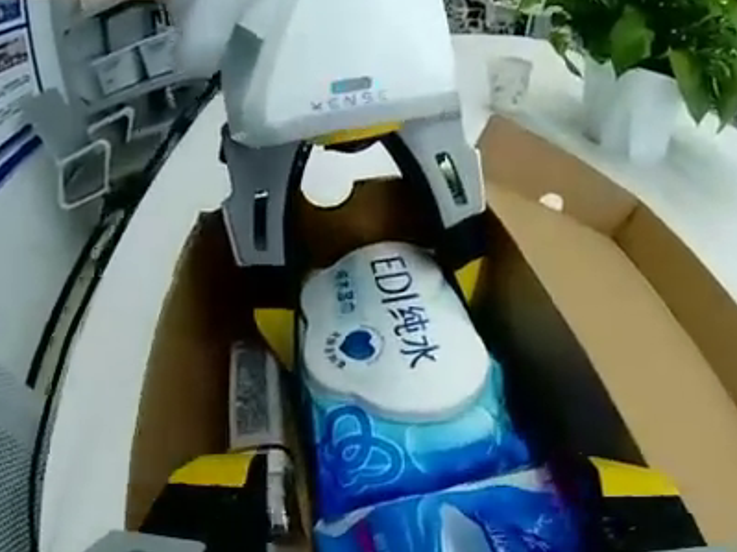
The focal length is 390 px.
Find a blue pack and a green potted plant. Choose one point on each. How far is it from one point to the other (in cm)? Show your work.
Blue pack: at (401, 381), depth ≈ 14.3 cm
Green potted plant: at (665, 39), depth ≈ 30.8 cm
Gap in the image plane ≈ 40.9 cm
Depth gap = 30.8 − 14.3 = 16.5 cm
Total distance = √(gap in the image plane² + depth gap²) = √(40.9² + 16.5²) = 44.1 cm
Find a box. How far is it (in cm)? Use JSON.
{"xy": [586, 261], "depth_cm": 19.8}
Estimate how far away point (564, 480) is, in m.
0.129
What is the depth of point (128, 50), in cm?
140.5
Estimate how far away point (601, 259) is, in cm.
22.1
